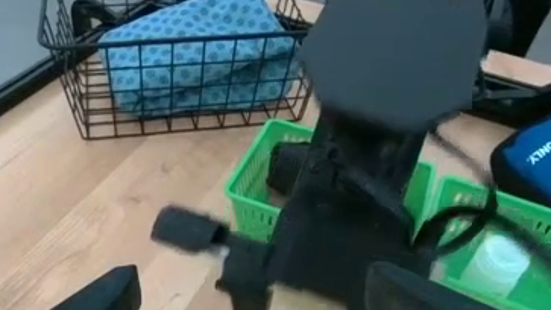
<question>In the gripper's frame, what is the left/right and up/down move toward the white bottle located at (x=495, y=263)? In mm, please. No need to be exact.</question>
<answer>You'd move 194 millimetres to the right and 110 millimetres down.</answer>
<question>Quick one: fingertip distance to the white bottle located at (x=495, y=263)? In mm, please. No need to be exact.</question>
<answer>It's 310 millimetres.</answer>
